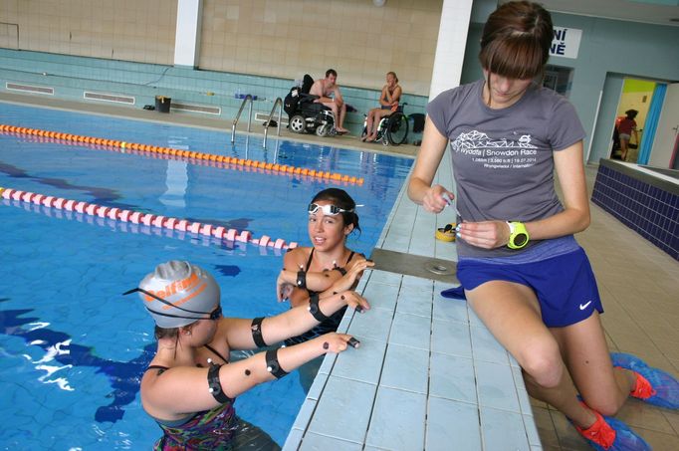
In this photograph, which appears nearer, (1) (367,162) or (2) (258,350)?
(2) (258,350)

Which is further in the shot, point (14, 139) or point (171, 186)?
point (14, 139)

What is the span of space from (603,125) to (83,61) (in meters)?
15.0

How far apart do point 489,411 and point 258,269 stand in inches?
136

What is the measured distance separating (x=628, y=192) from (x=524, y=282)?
19.1 ft

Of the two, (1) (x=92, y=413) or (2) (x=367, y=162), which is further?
(2) (x=367, y=162)

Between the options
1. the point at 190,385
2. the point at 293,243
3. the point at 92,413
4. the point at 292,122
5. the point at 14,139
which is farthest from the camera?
the point at 292,122

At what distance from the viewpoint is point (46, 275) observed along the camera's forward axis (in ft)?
13.5

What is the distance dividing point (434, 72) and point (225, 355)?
41.9 feet

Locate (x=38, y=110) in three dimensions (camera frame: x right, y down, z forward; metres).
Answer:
(-6.80, -2.61, 12.27)

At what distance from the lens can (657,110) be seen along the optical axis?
15.3 m

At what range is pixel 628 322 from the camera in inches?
143

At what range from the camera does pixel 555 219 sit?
2.08 m

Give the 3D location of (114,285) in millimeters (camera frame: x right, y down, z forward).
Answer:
(-1699, 452, 4113)

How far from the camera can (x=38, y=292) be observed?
12.6 feet

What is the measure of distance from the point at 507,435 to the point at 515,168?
107cm

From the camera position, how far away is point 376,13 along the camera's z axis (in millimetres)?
15148

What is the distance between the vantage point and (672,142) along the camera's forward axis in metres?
14.0

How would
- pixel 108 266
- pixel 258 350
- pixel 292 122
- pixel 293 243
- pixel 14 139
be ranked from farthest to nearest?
pixel 292 122, pixel 14 139, pixel 293 243, pixel 108 266, pixel 258 350

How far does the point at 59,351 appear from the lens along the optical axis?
10.5 ft

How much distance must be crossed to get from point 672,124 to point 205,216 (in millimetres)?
13147

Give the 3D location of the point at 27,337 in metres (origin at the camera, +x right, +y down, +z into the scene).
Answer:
(-1.89, 0.68, 3.29)

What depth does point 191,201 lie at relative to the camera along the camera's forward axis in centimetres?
655
